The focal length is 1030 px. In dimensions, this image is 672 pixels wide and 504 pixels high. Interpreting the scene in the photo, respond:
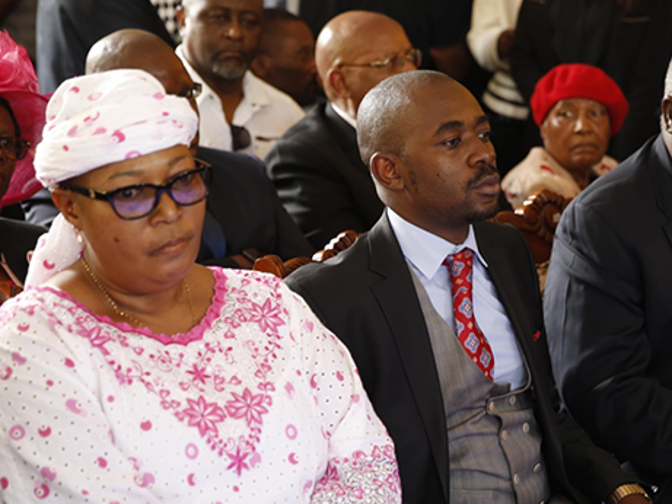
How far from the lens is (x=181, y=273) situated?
70.4 inches

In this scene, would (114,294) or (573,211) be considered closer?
(114,294)

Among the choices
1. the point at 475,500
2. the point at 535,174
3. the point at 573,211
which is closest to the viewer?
the point at 475,500

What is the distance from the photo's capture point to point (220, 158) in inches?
133

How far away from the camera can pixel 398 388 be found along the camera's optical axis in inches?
86.8

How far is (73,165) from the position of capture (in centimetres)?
172

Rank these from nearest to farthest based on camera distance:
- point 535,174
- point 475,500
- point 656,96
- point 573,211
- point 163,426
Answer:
point 163,426, point 475,500, point 573,211, point 535,174, point 656,96

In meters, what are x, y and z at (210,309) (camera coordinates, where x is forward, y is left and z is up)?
(1.87, 0.23, -0.10)

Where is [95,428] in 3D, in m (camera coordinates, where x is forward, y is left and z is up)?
(1.64, 0.38, -0.28)

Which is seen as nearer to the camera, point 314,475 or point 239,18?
point 314,475

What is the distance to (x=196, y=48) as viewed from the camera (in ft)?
14.2

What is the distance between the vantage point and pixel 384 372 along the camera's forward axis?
220cm

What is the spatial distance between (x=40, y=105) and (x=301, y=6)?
269cm

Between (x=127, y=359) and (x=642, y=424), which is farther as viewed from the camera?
(x=642, y=424)

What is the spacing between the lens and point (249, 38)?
4.37 metres

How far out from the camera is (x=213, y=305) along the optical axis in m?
1.89

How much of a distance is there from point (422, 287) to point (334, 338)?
0.36m

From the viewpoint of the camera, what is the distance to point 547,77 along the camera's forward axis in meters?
4.55

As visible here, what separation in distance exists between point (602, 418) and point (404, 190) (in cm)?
77

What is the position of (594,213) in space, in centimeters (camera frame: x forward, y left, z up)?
(264, -67, 10)

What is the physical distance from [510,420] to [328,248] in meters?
0.61

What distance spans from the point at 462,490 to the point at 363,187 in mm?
1665

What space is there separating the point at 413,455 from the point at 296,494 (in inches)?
17.3
